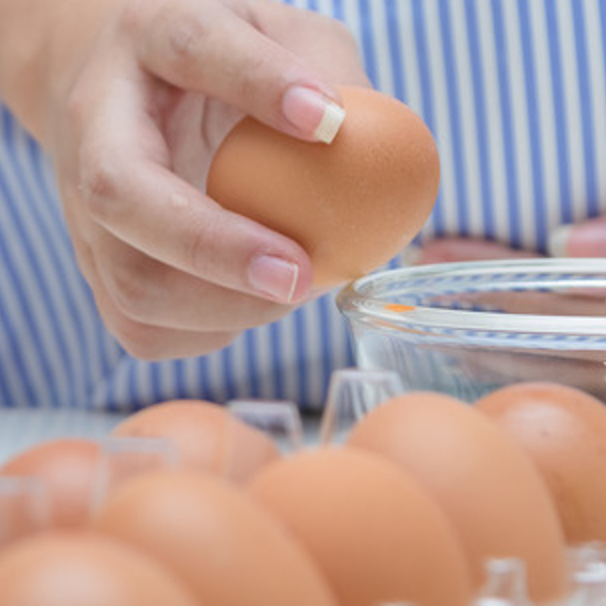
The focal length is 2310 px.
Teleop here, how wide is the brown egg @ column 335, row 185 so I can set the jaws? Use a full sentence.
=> Width-wise, the brown egg @ column 335, row 185 comes in at 5.0 centimeters.
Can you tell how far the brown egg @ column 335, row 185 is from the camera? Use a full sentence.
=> Relative to the camera, the brown egg @ column 335, row 185 sits at a depth of 59.1 centimeters.
